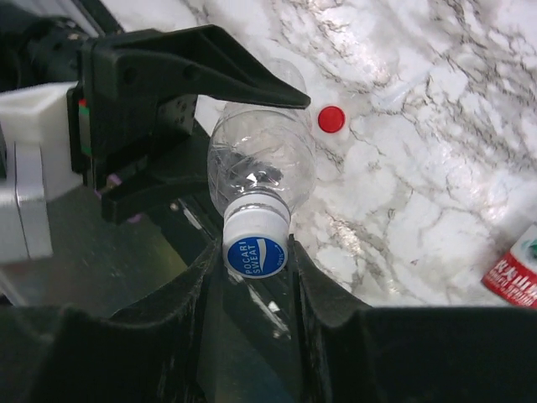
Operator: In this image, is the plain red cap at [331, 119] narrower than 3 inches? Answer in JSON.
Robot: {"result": true}
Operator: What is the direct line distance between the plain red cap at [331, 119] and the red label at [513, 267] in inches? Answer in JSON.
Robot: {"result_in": 9.8}
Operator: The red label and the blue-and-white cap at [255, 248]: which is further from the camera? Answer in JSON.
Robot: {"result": "red label"}
